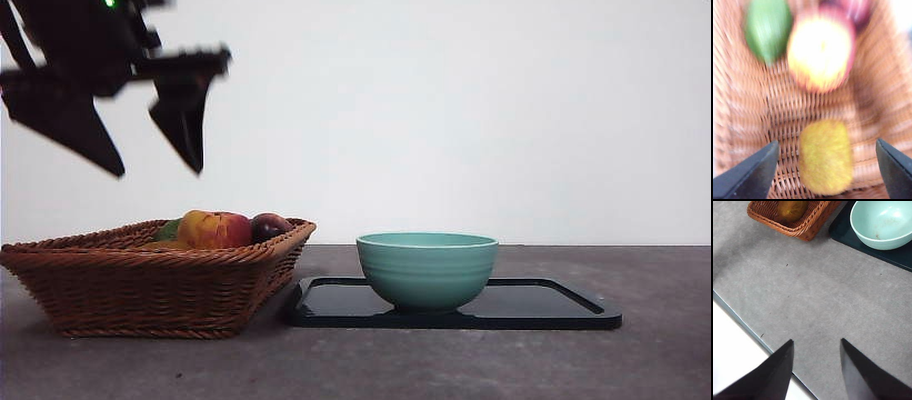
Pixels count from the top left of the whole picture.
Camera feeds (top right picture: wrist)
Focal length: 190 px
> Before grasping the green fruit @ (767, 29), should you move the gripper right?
no
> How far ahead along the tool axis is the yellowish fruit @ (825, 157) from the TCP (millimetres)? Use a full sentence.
Along the gripper's pointing direction, the yellowish fruit @ (825, 157) lies ahead of the fingertips by 38 millimetres.
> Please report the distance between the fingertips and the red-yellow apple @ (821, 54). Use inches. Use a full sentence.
The red-yellow apple @ (821, 54) is located 3.8 inches from the end effector's fingertips.
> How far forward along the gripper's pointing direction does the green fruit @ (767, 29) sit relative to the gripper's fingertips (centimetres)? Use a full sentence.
For the fingertips to be even with the green fruit @ (767, 29), the arm must advance 11.7 centimetres.
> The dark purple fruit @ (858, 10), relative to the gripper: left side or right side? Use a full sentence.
Relative to my fingers, the dark purple fruit @ (858, 10) is on my right.
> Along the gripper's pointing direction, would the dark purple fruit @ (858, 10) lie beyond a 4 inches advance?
yes
